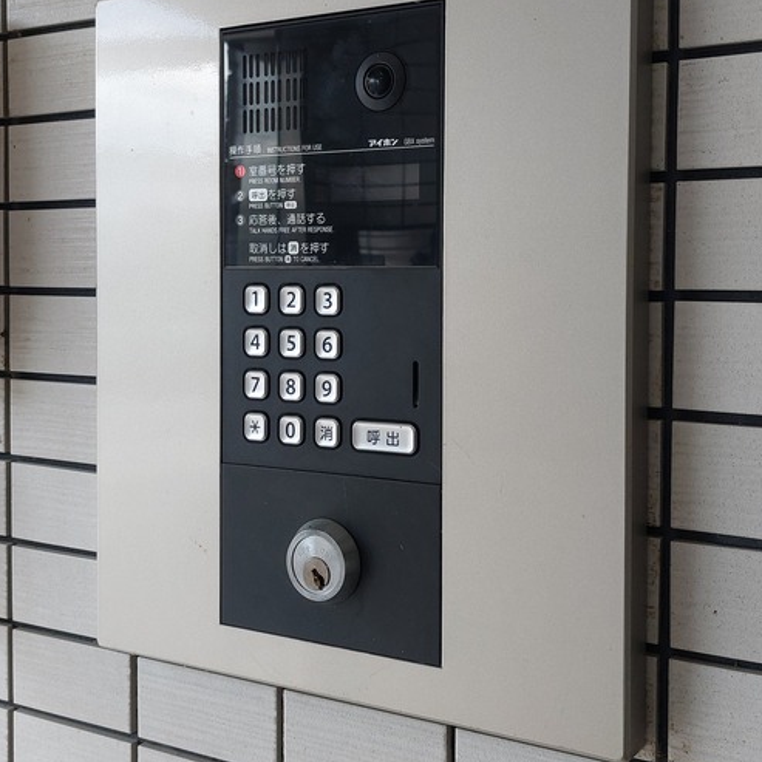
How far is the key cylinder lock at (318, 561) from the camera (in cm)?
48.3
